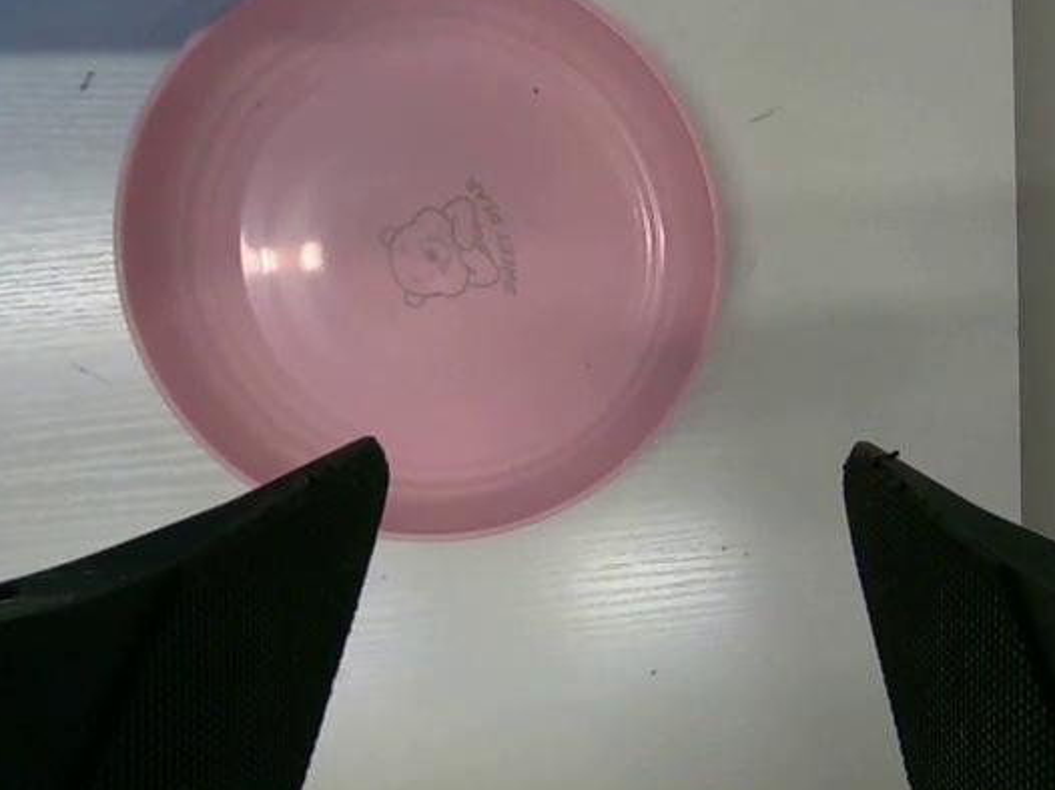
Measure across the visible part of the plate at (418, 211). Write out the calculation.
True size ≈ 20.6 cm
Edges: (136, 130), (707, 345)
Apparent size = sqrt((707 - 136)^2 + (345 - 130)^2) = 610 px
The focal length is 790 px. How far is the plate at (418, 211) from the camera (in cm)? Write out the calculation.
Distance from the camera = focal length * true size / apparent size = 790 * 20.6 / 610 = 26.7 cm
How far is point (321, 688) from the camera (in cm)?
12.0
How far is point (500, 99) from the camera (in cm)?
28.6
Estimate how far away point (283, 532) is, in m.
0.107
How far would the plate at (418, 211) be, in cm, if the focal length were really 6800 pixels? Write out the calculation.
Distance from the camera = focal length * true size / apparent size = 6800 * 20.6 / 610 = 229.6 cm
